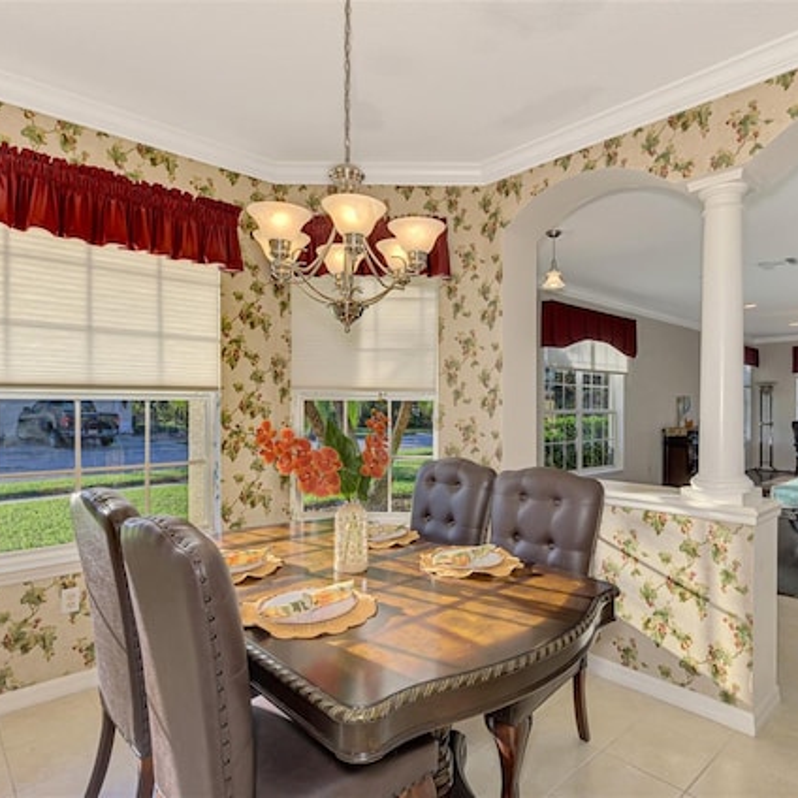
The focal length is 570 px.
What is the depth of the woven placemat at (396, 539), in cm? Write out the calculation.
Endpoints: (368, 545), (418, 534)
Actual size ≈ 20.9 cm
Size in pixels = sqrt((418 - 368)^2 + (545 - 534)^2) = 51 px
Distance from the camera = focal length * actual size / size in pixels = 570 * 20.9 / 51 = 233.6 cm
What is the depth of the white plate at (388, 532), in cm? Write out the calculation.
Endpoints: (368, 528), (408, 528)
Actual size ≈ 16.8 cm
Size in pixels = 408 - 368 = 40 px
Distance from the camera = focal length * actual size / size in pixels = 570 * 16.8 / 40 = 239.4 cm
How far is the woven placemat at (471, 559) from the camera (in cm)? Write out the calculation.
Endpoints: (420, 564), (521, 561)
Actual size ≈ 34.5 cm
Size in pixels = sqrt((521 - 420)^2 + (564 - 561)^2) = 101 px
Distance from the camera = focal length * actual size / size in pixels = 570 * 34.5 / 101 = 194.7 cm
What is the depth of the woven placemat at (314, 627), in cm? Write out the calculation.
Endpoints: (242, 621), (377, 611)
Actual size ≈ 35.3 cm
Size in pixels = sqrt((377 - 242)^2 + (621 - 611)^2) = 135 px
Distance from the camera = focal length * actual size / size in pixels = 570 * 35.3 / 135 = 149.0 cm
